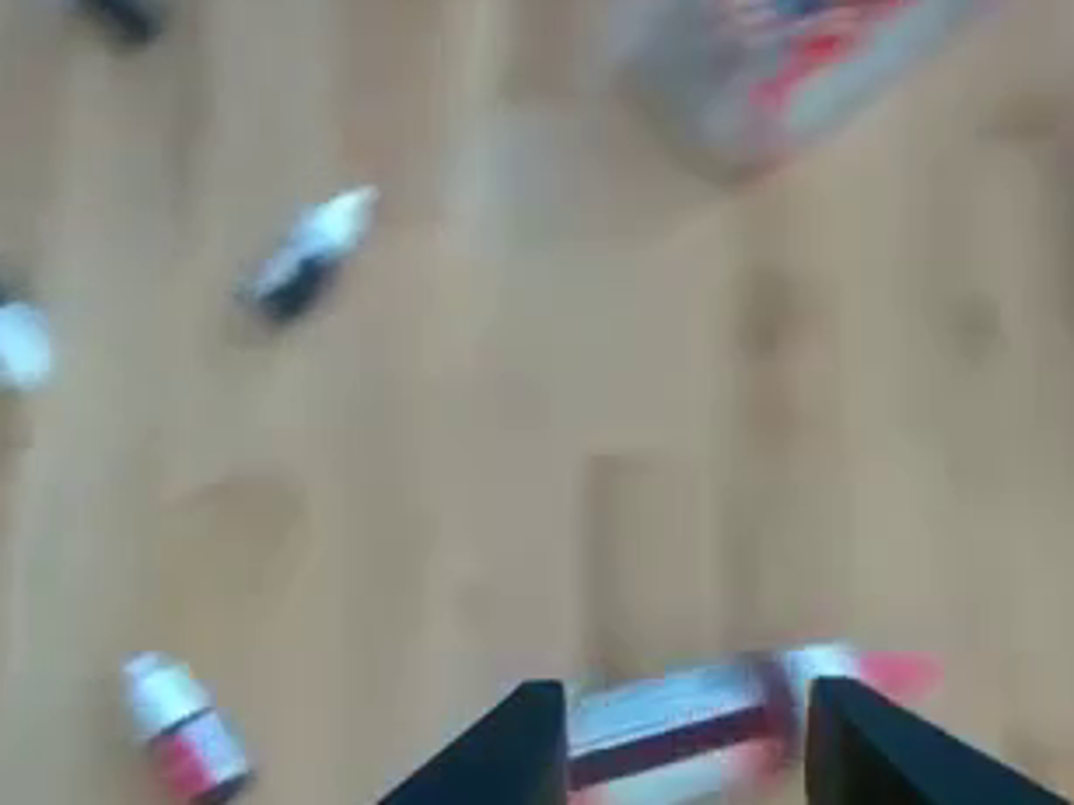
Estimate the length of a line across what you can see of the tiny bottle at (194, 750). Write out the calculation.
Real size ~ 5.0 cm
Edge pixels: (138, 655), (225, 803)
Size in pixels = sqrt((225 - 138)**2 + (803 - 655)**2) = 172 px
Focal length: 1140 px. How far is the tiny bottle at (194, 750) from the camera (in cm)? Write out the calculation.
Distance from the camera = focal length * real size / size in pixels = 1140 * 5.0 / 172 = 33.1 cm
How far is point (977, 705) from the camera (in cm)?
33.0
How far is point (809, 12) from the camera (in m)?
0.351
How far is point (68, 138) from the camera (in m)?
0.384
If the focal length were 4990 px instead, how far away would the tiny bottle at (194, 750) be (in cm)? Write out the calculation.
Distance from the camera = focal length * real size / size in pixels = 4990 * 5.0 / 172 = 145.1 cm
